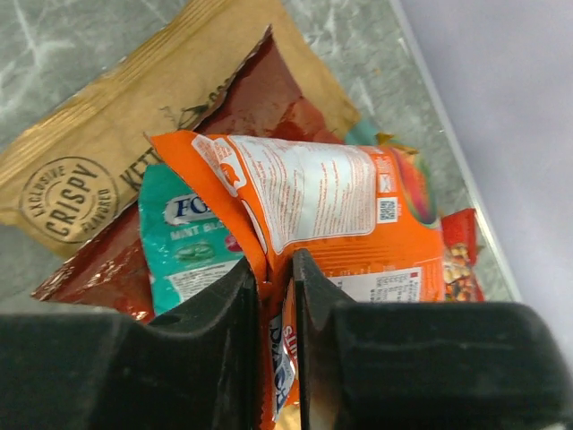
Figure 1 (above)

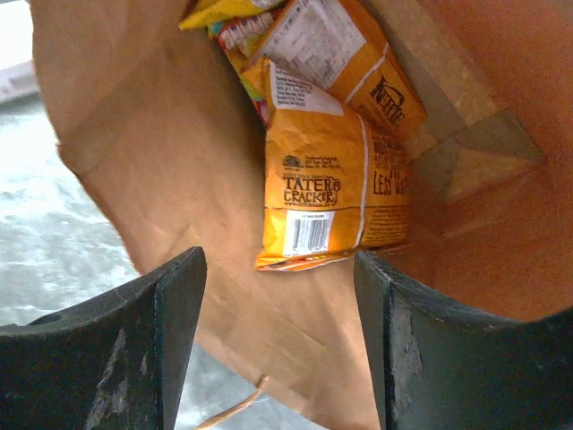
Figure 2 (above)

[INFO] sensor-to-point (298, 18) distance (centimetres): 24.6
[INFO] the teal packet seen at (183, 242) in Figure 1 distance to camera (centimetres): 15.4
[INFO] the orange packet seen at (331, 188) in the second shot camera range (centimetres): 26.0
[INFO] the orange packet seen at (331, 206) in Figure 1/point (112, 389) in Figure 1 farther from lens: orange packet seen at (331, 206) in Figure 1
